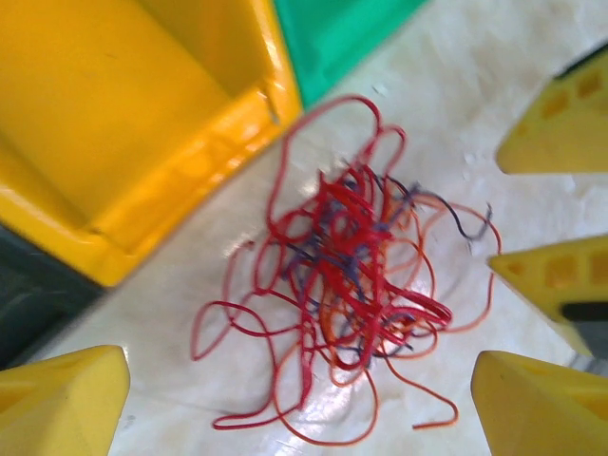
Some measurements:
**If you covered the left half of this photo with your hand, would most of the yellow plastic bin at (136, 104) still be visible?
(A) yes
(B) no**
B

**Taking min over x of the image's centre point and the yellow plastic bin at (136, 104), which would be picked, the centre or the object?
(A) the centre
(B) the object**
B

